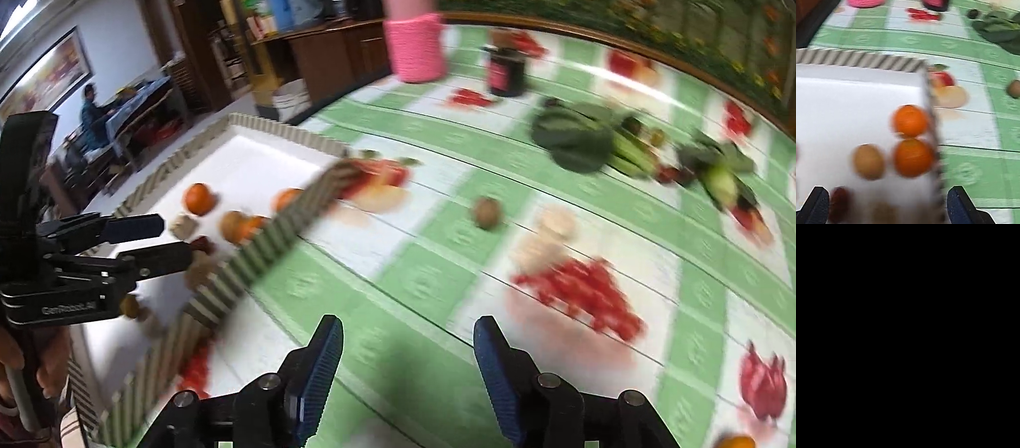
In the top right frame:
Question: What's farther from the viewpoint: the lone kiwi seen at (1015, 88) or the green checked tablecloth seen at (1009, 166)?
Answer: lone kiwi

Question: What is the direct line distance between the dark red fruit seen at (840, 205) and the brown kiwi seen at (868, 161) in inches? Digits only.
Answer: 1.5

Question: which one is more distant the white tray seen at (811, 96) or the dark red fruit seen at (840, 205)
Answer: white tray

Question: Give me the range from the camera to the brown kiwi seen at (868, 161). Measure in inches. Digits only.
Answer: 6.4

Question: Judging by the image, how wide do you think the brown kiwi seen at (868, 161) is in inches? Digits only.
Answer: 0.9

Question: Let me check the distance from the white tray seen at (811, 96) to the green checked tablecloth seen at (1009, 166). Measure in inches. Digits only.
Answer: 8.2

